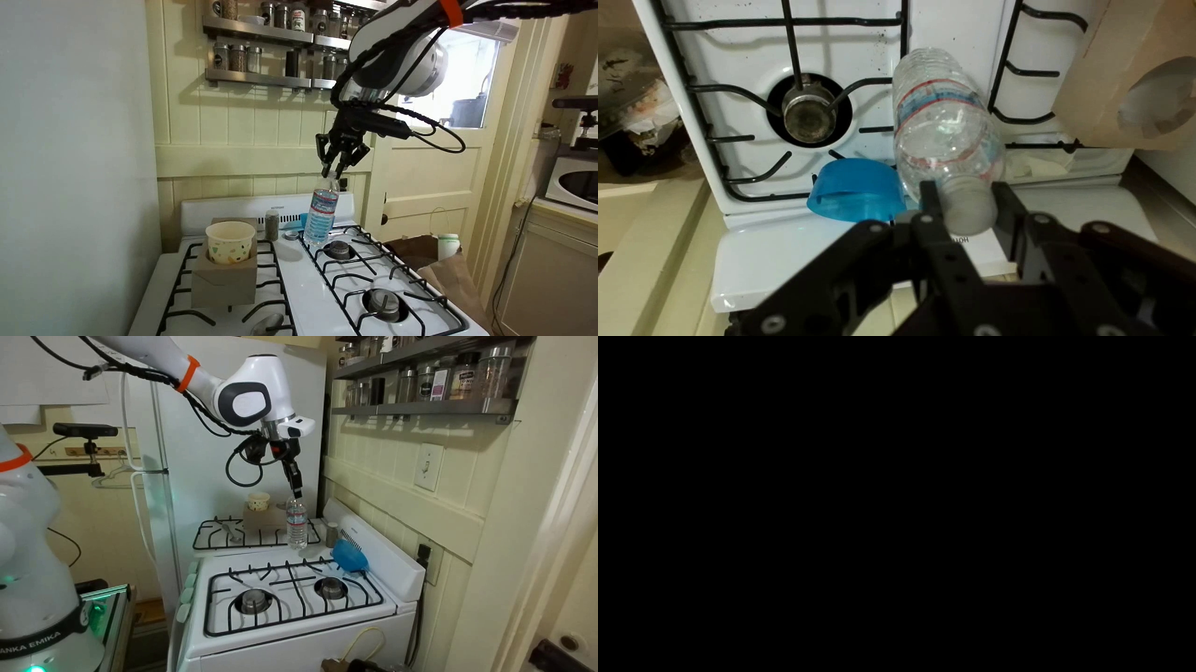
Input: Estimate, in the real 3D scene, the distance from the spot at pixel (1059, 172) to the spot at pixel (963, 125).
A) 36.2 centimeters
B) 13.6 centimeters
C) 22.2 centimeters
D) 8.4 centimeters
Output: A
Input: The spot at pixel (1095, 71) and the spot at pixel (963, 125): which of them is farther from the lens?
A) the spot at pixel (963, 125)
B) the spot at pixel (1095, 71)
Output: B
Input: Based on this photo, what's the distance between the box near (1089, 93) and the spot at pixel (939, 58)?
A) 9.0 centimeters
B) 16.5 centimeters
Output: B
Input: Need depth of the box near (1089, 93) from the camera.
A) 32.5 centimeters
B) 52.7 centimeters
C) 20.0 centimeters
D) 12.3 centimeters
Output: A
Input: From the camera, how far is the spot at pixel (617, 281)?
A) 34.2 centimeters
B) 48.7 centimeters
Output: B
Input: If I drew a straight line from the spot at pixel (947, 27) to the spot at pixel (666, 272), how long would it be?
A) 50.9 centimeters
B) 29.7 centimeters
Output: A
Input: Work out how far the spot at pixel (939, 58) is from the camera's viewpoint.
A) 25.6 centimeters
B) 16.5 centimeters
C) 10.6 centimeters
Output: A
